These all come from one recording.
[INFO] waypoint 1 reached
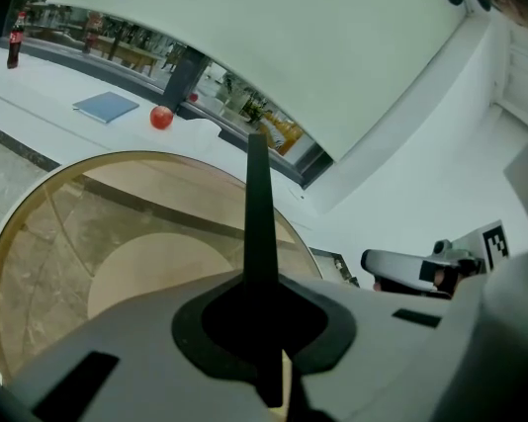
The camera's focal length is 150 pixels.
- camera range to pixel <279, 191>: 73.4 cm
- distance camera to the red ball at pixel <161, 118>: 37.2 cm
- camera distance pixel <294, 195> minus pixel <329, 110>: 26.5 cm
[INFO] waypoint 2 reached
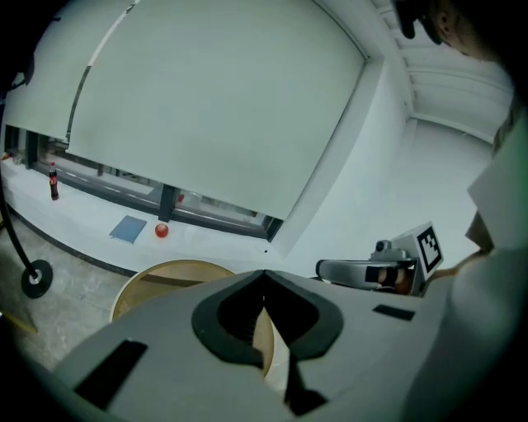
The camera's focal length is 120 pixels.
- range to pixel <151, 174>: 52.7 cm
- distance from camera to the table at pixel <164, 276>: 43.5 cm
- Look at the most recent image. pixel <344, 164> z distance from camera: 73.9 cm
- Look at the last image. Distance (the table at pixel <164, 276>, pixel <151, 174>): 52.5 cm
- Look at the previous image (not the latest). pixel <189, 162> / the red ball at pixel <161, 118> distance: 24.2 cm
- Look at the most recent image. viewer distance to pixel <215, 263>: 67.6 cm
